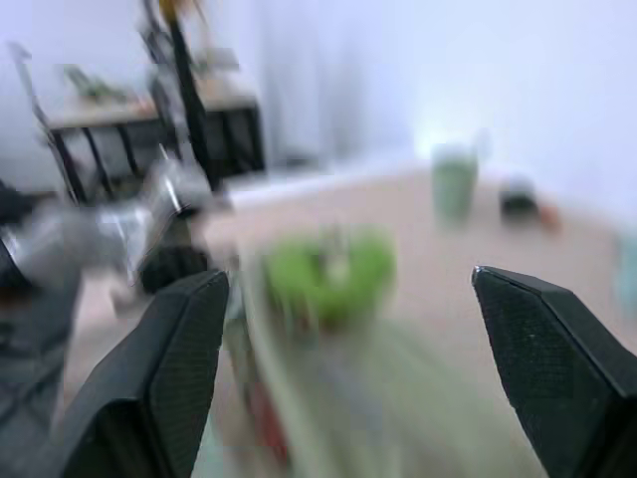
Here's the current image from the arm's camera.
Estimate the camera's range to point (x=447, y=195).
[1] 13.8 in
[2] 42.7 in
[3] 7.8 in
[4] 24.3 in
4
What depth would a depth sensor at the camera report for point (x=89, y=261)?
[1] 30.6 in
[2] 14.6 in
2
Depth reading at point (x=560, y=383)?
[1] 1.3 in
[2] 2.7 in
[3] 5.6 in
2
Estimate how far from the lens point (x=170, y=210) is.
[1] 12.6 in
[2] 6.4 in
1
